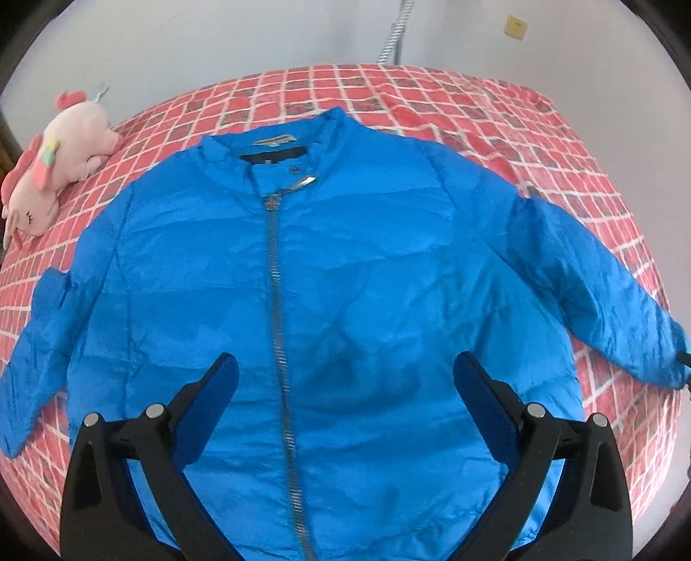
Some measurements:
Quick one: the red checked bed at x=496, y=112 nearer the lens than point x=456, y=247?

No.

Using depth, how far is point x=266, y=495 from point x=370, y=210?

21.8 centimeters.

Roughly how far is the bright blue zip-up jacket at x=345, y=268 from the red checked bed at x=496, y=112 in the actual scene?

42.0 centimeters.

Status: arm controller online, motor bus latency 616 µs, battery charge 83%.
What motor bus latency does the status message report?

The reported motor bus latency is 616 µs.

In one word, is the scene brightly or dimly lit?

Brightly

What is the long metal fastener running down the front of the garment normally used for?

Opening and closing the garment

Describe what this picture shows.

A bright blue zip-up jacket lies spread out on a red and white checked surface, with a pink plush toy near the corner and two dark gripper fingers in front.

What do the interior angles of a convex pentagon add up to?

540 degrees

